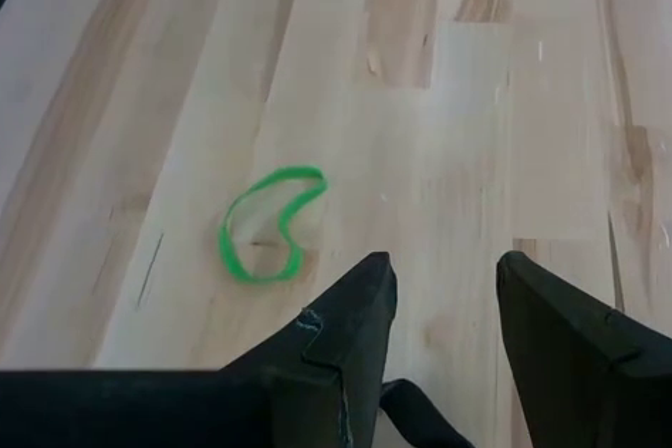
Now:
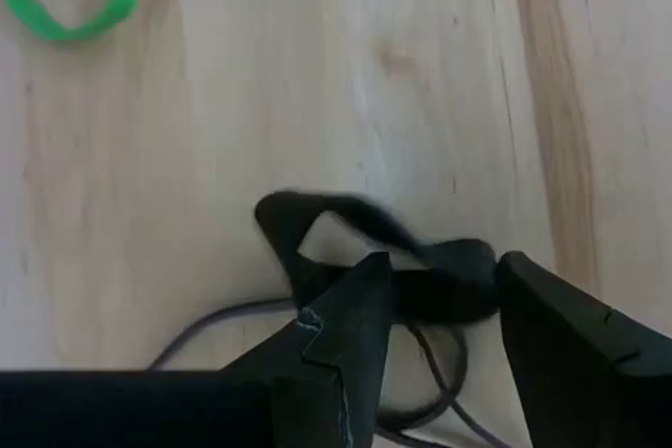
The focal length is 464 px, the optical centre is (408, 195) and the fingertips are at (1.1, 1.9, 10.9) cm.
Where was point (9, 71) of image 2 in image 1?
[204, 288]
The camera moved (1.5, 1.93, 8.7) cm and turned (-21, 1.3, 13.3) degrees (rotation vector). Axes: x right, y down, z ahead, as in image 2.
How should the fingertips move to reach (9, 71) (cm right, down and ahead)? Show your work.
Same point in image 1: (204, 288)
Lens distortion: small
With the camera's turn undone = (204, 288) rotated by (21, -1.3, -13.3) degrees = (203, 163)
Shift in x = 203 - 9 = 194 px
Pixels from centre = 203 - 408 = -205 px
Depth = (focal length × move right - pixels from centre × move ahead) / shift = (464 × 1.5 - (-205) × 8.7) / 194 = (696 - (-1783.5)) / 194 = 2479.5 / 194 = 12.8 cm
Right of the camera ≈ -11.2 cm
Down from the camera ≈ -3.5 cm
Offset = (right, down, depth) - fingertips = (-11.2, -3.5, 12.8) - (1.1, 1.9, 10.9) = (-12.3, -5.4, 1.9) cm
Is that point where the fingertips would close? no
